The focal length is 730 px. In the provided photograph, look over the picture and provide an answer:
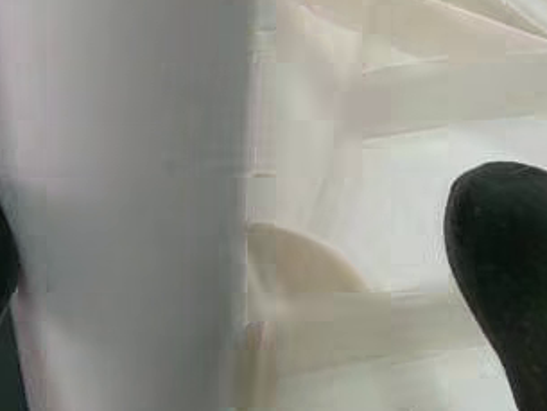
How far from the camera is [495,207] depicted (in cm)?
9.4

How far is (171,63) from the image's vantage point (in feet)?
0.253

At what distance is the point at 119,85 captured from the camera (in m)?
0.077

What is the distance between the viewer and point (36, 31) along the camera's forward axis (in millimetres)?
74

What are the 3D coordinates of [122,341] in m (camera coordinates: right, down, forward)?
(-0.020, 0.018, 0.097)

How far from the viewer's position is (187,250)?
92 mm

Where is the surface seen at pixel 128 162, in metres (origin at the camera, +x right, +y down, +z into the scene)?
(-0.017, -0.005, 0.082)

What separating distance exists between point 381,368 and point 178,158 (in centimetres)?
10.9

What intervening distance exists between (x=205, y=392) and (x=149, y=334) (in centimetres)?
1.7

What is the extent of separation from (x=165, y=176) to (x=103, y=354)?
2.9cm

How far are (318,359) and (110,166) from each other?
0.351ft

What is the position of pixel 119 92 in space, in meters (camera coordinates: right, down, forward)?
(-0.017, -0.012, 0.077)

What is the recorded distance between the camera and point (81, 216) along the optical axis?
8.5 cm

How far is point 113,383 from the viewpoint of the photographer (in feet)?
0.331

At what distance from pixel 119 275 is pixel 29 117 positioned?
2.3cm

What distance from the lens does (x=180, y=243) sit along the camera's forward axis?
91 millimetres

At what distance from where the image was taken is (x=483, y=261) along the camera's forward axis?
0.097m

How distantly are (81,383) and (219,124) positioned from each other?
4.4 cm
